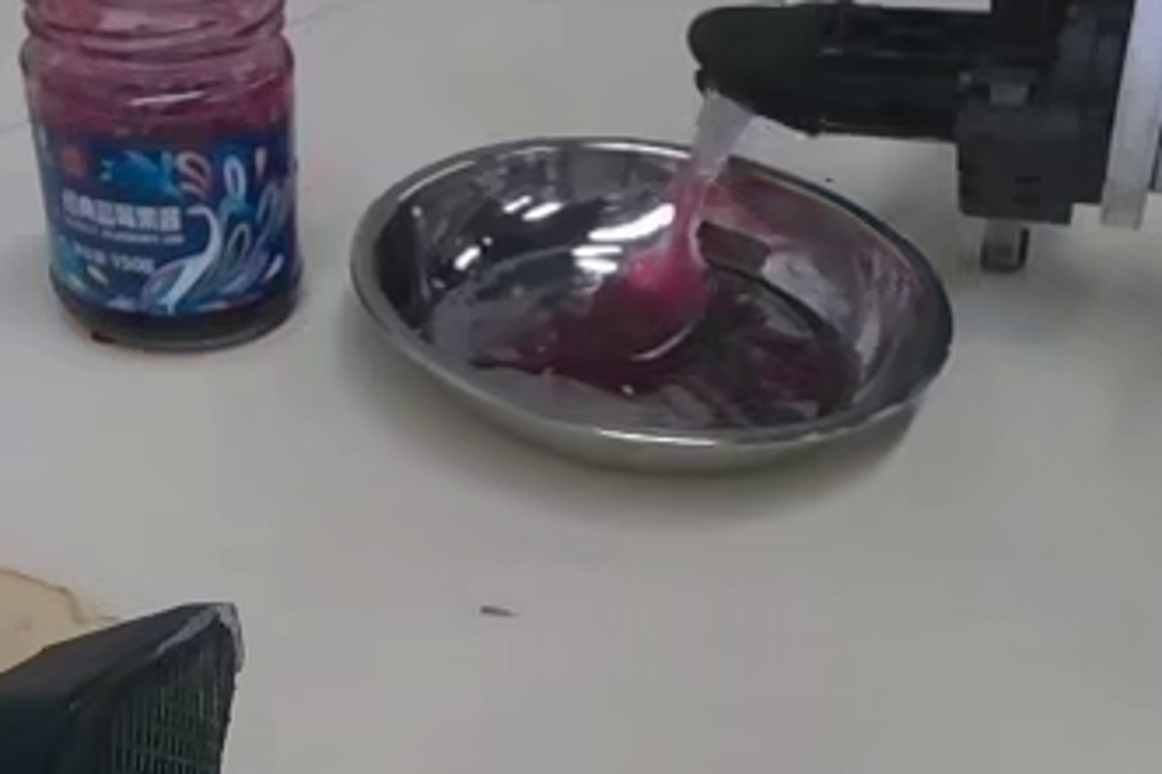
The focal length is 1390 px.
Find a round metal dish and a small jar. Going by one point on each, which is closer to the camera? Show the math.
Round metal dish: pixel (799, 253), depth ≈ 35.6 cm
Small jar: pixel (155, 54), depth ≈ 28.1 cm
Compare the depths: 28.1 < 35.6
Closer: small jar
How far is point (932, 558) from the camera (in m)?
0.296
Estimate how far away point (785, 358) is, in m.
0.340
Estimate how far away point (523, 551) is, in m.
0.282
